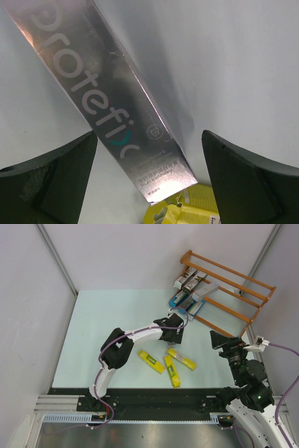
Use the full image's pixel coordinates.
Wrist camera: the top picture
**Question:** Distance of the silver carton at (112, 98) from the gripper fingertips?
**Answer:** 4.9 cm.

